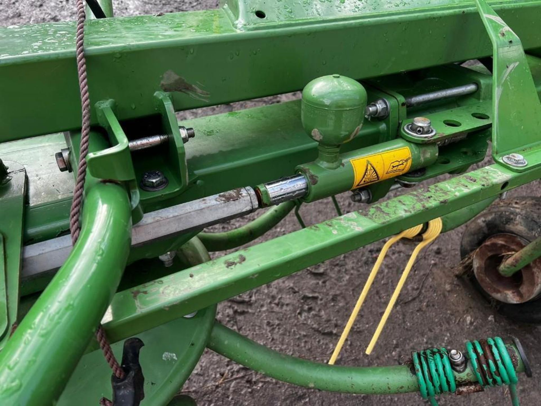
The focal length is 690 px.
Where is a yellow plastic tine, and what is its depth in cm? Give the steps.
Pixel: (368, 286)
Opposite edges: (329, 363), (415, 225)
Size in the image = sqrt((415 - 329)^2 + (363 - 225)^2) = 163 px
Actual size: about 31.8 cm
Depth = focal length * actual size / size in the image = 690 * 31.8 / 163 = 134.6 cm
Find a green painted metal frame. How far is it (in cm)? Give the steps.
Pixel: (301, 249)
Opposite edges: (106, 324), (538, 171)
Size in the image = sqrt((538 - 106)^2 + (324 - 171)^2) = 458 px
Actual size: about 62.7 cm
Depth = focal length * actual size / size in the image = 690 * 62.7 / 458 = 94.5 cm
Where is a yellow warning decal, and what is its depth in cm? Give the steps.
Pixel: (380, 166)
Opposite edges: (355, 175), (410, 156)
Size in the image = sqrt((410 - 355)^2 + (175 - 156)^2) = 58 px
Actual size: about 9.4 cm
Depth = focal length * actual size / size in the image = 690 * 9.4 / 58 = 111.8 cm
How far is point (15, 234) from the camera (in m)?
0.961
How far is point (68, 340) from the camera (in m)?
0.763
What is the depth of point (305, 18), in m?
1.054
